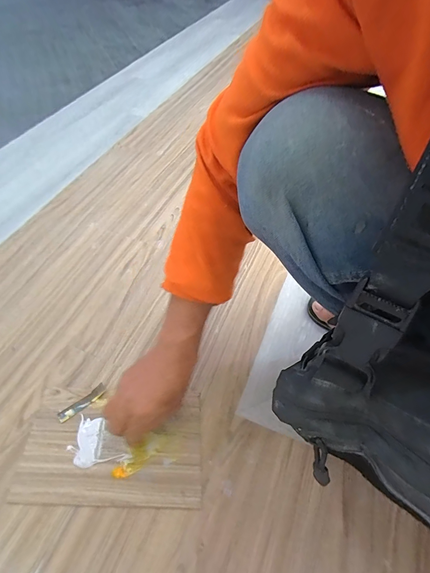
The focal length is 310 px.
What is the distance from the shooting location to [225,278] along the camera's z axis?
383 millimetres

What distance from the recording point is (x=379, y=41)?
17.8 cm

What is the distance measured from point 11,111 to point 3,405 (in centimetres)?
114.0

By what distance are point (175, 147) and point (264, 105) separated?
0.801 meters

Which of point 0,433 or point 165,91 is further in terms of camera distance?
point 165,91

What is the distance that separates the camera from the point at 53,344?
54.7cm

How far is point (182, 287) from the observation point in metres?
0.366

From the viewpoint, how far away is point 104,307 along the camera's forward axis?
0.597 metres

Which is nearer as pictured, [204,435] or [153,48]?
[204,435]

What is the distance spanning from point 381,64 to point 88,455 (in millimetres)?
520

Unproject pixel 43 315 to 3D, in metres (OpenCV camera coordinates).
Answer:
(-0.317, 0.054, 0.582)

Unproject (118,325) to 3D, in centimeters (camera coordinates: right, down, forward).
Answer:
(-17.6, 7.1, 57.1)

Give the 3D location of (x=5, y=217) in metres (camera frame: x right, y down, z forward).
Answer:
(-0.491, -0.162, 0.746)

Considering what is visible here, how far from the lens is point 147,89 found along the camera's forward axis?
46.90 inches

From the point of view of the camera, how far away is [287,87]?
219 mm

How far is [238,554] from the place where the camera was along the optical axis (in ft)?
1.218

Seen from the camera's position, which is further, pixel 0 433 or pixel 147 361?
pixel 0 433

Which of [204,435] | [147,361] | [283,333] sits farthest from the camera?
[283,333]

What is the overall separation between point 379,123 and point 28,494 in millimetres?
555

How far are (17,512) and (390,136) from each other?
56.4 cm

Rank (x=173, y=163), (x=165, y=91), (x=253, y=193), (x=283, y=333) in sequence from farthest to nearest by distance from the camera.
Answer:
(x=165, y=91) > (x=173, y=163) > (x=283, y=333) > (x=253, y=193)

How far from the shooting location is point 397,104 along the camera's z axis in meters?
0.191

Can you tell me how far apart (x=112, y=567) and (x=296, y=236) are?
0.432m
